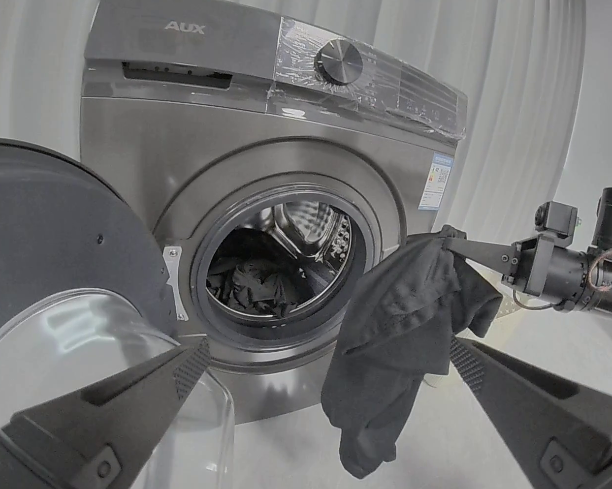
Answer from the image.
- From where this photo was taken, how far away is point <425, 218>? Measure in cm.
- Approx. 48.4 centimeters.
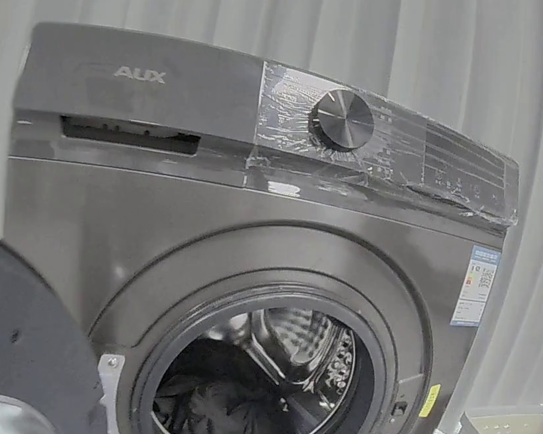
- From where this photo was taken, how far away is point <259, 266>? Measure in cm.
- Approx. 34.2 centimeters.
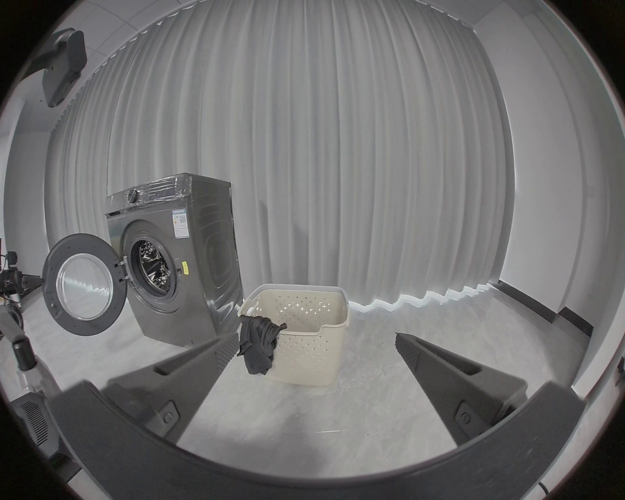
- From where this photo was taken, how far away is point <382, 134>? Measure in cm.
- Approx. 80.9 centimeters.
